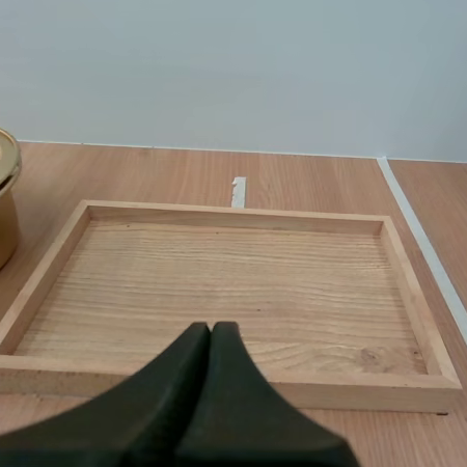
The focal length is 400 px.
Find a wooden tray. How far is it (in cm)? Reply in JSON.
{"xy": [322, 293], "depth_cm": 28.5}
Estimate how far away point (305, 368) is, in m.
0.236
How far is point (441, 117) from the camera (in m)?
0.440
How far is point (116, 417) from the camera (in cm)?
6.0
